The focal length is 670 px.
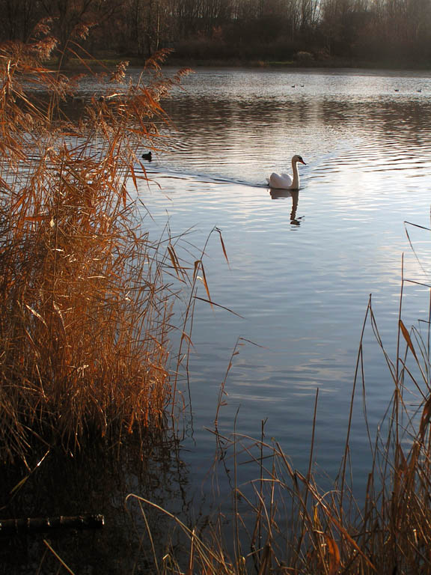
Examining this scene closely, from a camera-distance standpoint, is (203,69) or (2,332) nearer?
(2,332)

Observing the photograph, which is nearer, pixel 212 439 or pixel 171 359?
pixel 212 439

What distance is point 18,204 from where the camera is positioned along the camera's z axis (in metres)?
3.52

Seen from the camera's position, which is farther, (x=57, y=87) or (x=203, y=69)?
(x=203, y=69)

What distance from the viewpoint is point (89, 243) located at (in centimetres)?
350

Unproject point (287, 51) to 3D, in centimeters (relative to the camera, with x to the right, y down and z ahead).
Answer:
(650, -2126, 6006)

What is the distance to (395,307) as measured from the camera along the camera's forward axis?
230 inches

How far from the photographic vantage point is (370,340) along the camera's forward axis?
519 cm

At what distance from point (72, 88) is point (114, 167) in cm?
65

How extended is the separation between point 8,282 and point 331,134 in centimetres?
1639

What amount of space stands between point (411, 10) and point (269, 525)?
7563cm

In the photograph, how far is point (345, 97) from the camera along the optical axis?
97.2 feet

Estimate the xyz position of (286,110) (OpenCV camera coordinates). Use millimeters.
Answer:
(2589, -6480, 24422)

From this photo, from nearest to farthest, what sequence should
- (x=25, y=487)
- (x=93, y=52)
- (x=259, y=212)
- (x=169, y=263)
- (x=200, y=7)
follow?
(x=25, y=487) < (x=169, y=263) < (x=259, y=212) < (x=93, y=52) < (x=200, y=7)

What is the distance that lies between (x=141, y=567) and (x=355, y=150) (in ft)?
47.9

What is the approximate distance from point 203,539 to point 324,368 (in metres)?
2.06

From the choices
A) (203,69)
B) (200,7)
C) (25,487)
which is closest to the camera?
(25,487)

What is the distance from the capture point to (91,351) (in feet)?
11.1

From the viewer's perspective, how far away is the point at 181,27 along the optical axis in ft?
206

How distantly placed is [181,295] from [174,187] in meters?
5.88

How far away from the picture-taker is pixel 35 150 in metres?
3.99

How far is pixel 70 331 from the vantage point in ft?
11.1

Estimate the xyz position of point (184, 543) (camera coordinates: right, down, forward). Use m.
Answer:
(-0.13, 1.09, 2.85)
